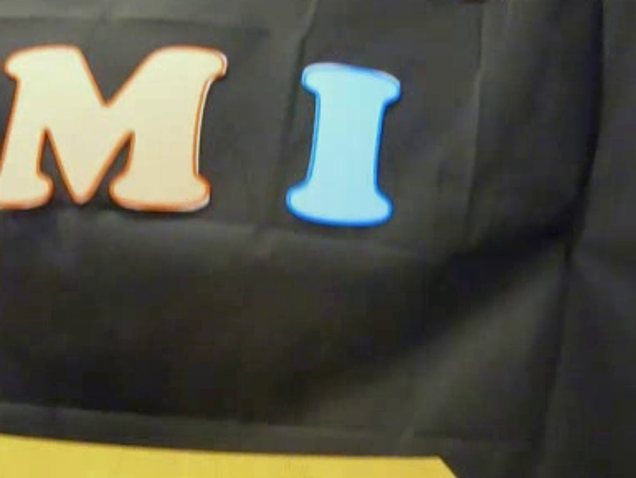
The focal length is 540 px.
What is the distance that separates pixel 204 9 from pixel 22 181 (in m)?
0.433

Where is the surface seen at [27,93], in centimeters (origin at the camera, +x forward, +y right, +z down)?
(79.1, -45.9, -31.3)

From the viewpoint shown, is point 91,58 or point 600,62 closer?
point 91,58

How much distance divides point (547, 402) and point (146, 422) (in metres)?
0.726

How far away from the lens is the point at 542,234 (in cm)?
93.4

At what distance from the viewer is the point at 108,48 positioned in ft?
2.691

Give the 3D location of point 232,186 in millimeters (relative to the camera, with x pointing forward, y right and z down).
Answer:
(842, -129, -98)

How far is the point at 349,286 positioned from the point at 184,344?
28.2cm

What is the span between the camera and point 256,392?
849 mm

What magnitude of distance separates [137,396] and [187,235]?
11.90 inches

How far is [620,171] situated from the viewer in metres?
0.877

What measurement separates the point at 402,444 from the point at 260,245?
0.460 metres

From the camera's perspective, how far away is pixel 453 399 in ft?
2.945

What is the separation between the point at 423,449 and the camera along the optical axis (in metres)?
0.887

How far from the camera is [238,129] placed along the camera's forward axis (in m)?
0.848

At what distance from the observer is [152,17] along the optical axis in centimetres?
83.6

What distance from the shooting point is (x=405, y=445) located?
88.6 cm

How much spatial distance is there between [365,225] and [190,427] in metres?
0.470

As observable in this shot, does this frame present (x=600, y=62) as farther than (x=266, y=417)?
Yes

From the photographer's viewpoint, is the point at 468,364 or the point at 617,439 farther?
the point at 468,364

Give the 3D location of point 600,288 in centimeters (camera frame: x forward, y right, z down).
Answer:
(86.0, 48.6, 6.5)
